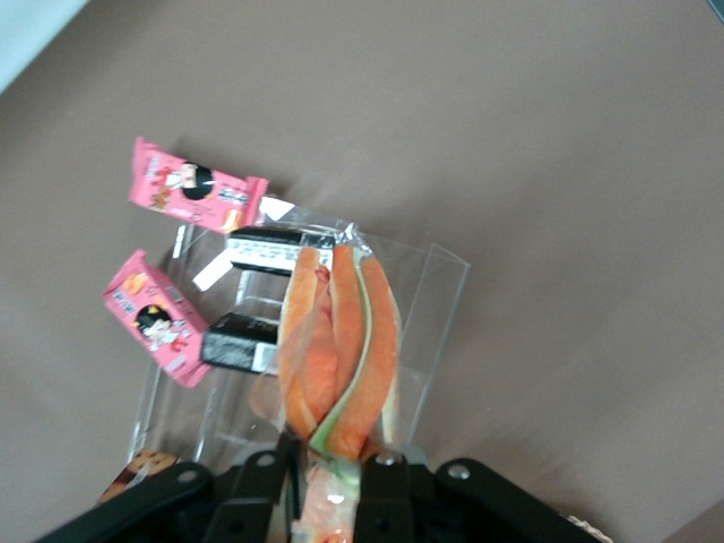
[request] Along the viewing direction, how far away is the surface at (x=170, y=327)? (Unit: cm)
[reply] 37.8 cm
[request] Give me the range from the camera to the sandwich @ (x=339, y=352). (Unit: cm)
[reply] 13.9 cm
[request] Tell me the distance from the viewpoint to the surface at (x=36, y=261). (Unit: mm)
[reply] 444 mm
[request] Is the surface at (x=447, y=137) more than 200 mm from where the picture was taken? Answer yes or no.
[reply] yes
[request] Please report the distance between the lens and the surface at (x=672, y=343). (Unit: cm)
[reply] 43.4 cm
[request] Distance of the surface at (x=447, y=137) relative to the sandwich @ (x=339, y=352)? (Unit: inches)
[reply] 12.8 in
